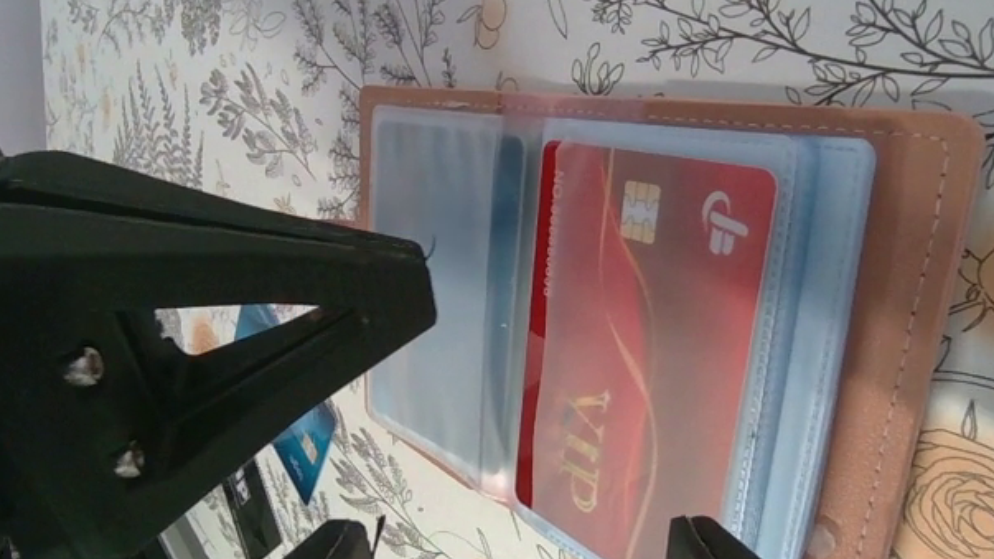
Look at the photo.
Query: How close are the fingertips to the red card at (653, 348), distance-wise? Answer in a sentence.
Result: Distance from the claw tips to the red card at (653, 348) is estimated at 5.2 cm.
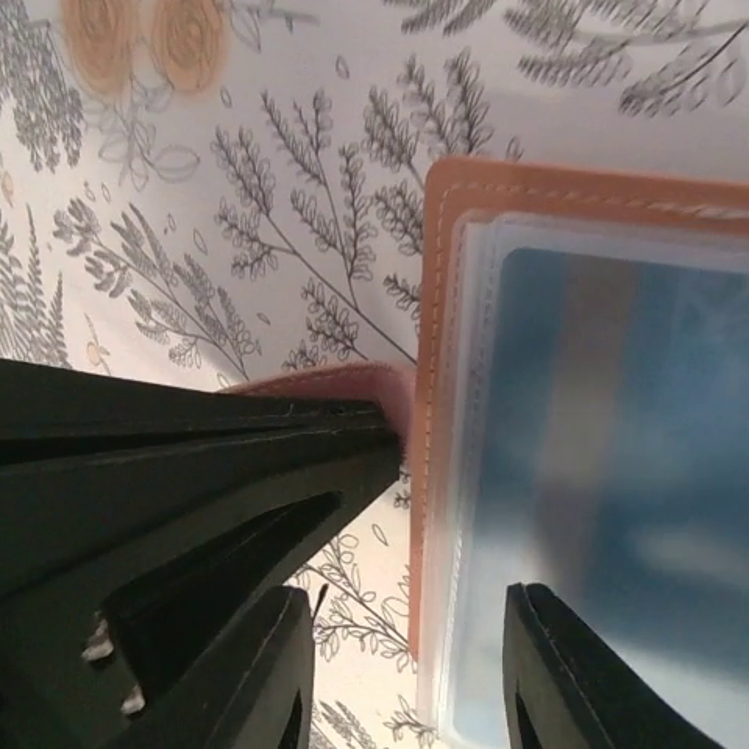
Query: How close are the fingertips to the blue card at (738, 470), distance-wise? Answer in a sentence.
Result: Distance from the claw tips to the blue card at (738, 470) is estimated at 5.1 cm.
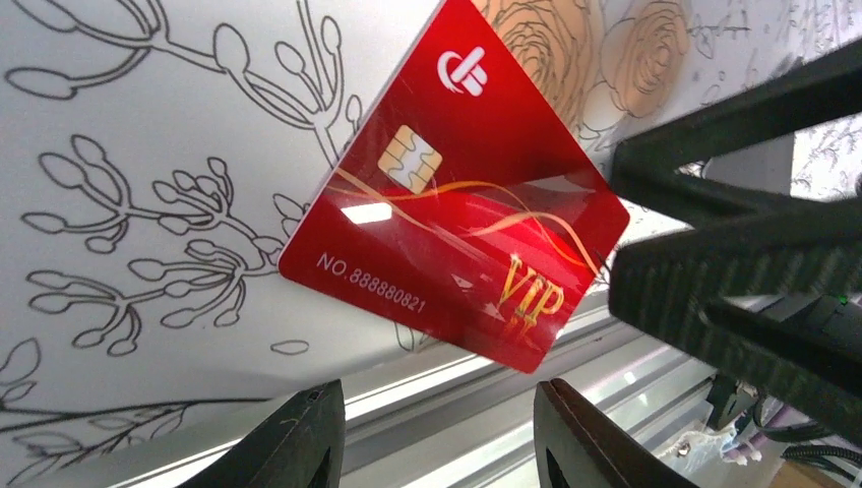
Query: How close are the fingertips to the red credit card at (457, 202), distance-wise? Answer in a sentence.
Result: Distance from the claw tips to the red credit card at (457, 202) is estimated at 4.3 cm.
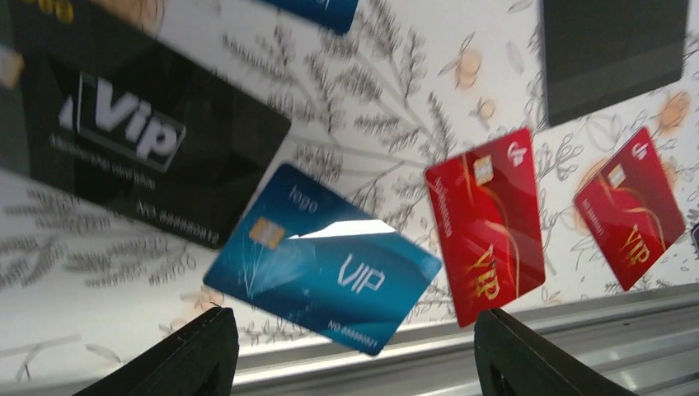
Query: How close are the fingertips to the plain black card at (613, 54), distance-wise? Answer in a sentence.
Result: Distance from the claw tips to the plain black card at (613, 54) is estimated at 16.3 cm.
